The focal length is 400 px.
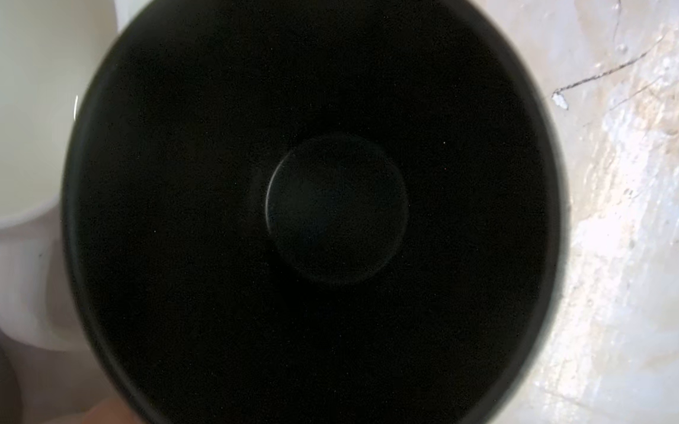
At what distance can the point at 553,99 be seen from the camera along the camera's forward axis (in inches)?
6.40

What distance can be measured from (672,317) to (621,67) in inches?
3.57

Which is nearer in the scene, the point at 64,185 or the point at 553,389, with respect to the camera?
the point at 64,185

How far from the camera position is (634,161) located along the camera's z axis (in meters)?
0.161

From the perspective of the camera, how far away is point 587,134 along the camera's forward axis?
162 mm

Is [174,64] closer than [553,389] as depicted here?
Yes

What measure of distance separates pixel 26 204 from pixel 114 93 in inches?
1.65

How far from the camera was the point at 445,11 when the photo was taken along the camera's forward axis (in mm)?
69

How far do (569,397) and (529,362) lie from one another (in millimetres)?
125

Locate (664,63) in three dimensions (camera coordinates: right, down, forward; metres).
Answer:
(0.120, -0.052, 0.160)

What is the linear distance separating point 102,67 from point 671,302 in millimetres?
200

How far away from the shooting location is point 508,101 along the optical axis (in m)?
0.072

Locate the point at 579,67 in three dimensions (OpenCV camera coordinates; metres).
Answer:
(0.091, -0.052, 0.162)

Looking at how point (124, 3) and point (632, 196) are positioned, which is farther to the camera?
point (632, 196)

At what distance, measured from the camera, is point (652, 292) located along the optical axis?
0.532 ft

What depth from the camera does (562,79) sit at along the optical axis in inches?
6.38

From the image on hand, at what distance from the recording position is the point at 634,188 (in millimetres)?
162

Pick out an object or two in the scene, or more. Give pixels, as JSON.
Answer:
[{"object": "upright black mug", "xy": [315, 208]}]
